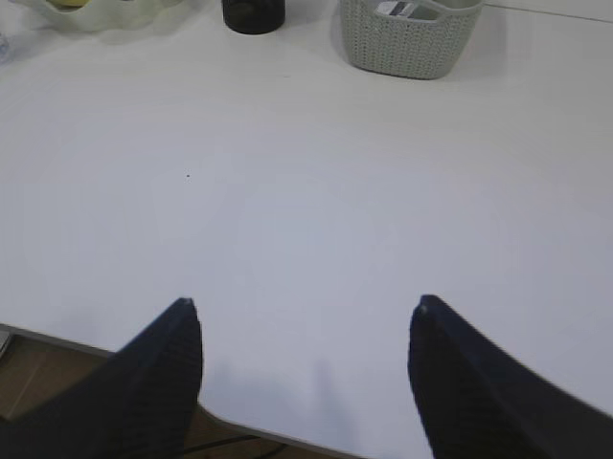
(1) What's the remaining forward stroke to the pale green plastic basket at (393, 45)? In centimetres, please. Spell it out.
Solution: forty-three centimetres
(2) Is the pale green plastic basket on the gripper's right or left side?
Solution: right
